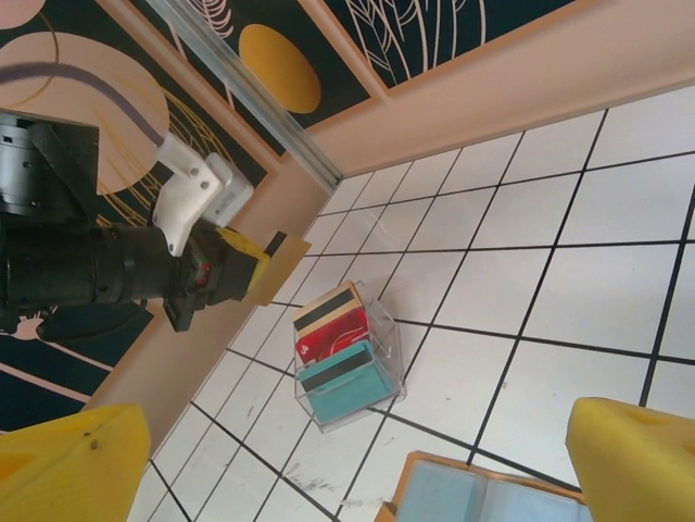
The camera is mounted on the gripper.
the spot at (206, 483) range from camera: 52.4 centimeters.
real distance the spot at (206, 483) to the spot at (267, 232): 47.5 centimeters.
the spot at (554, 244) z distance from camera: 40.4 centimeters.
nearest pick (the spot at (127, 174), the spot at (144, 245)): The spot at (144, 245).
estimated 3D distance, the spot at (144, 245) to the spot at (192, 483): 37.6 centimeters.
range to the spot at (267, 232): 86.0 centimeters.
